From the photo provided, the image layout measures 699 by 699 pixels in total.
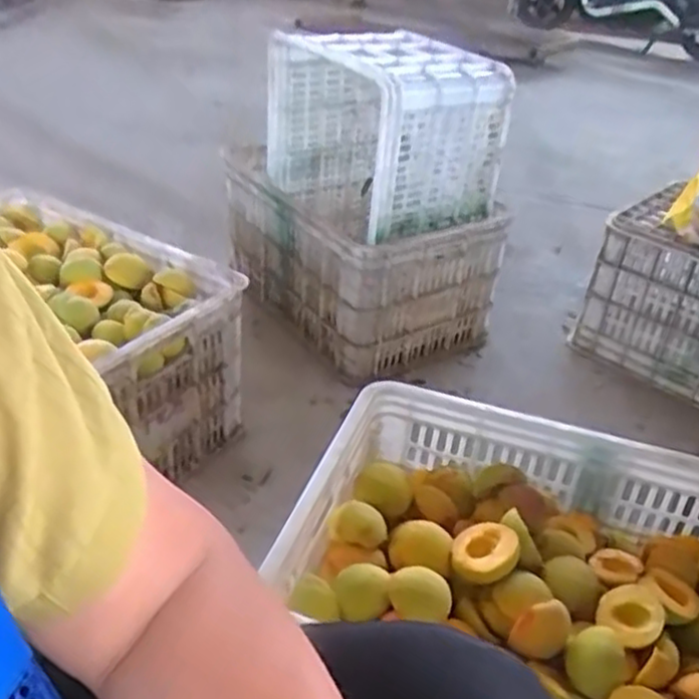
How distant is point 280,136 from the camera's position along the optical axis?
1452 mm

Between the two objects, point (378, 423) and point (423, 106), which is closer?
point (378, 423)

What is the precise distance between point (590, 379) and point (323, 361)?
1.671 feet

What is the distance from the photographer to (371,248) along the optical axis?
1.200m

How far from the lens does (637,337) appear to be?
4.690ft

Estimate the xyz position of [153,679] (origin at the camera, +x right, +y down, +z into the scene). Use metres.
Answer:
(-0.087, 0.146, 0.324)

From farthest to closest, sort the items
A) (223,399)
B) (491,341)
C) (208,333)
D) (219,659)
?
(491,341)
(223,399)
(208,333)
(219,659)

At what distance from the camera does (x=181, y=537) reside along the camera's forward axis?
0.335m

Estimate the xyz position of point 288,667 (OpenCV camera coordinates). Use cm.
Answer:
(-2.6, 13.6, 31.3)

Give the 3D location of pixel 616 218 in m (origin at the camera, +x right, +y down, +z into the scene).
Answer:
(0.521, -0.256, 1.425)

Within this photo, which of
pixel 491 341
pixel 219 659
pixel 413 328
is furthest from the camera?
pixel 491 341

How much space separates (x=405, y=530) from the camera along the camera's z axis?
2.454 ft

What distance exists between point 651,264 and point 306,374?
0.690 m

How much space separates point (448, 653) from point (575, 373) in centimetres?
111.1

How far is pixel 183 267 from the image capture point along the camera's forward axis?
1.125 meters

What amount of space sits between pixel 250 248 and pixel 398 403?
2.706 ft

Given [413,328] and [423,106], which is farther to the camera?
[413,328]

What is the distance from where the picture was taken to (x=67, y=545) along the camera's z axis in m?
0.278

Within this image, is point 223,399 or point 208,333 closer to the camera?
point 208,333

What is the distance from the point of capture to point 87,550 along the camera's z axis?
28.3 cm

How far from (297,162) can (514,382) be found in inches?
24.74

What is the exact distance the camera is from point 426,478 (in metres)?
0.838
